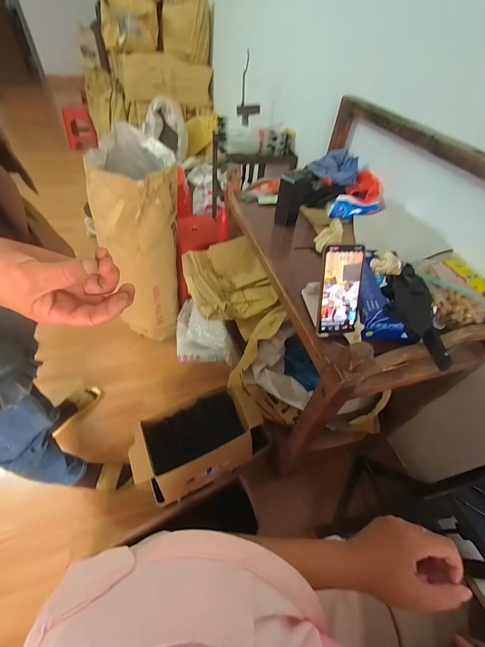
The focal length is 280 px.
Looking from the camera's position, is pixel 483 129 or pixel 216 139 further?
pixel 216 139

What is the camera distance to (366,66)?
1.193 m

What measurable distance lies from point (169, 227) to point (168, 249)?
90 millimetres

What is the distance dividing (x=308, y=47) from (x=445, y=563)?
1.905 metres

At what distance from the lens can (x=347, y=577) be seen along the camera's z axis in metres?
0.312

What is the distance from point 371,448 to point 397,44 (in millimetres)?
1698

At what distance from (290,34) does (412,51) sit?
617mm

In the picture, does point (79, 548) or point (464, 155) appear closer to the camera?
point (464, 155)

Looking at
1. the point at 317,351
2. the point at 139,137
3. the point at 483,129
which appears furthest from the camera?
the point at 139,137

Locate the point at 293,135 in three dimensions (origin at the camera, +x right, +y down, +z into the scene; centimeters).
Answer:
(25.0, -91.9, 136.0)

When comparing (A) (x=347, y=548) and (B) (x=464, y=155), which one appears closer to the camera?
(A) (x=347, y=548)

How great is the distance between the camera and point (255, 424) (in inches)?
27.25

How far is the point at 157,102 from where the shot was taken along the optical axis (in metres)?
2.074

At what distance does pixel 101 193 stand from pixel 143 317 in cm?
60.6

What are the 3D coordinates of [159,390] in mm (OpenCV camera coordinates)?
(-378, 302, 1259)

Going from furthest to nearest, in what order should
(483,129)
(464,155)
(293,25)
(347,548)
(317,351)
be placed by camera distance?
(293,25)
(483,129)
(464,155)
(317,351)
(347,548)

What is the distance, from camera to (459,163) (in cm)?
63.3

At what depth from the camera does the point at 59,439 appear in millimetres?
1067

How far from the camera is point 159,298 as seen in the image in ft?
4.151

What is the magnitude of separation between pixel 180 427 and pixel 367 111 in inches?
41.10

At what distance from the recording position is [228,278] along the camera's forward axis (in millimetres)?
1064

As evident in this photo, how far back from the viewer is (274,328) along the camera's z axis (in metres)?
0.852

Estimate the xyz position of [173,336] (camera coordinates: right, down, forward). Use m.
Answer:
(-0.355, 0.069, 1.420)
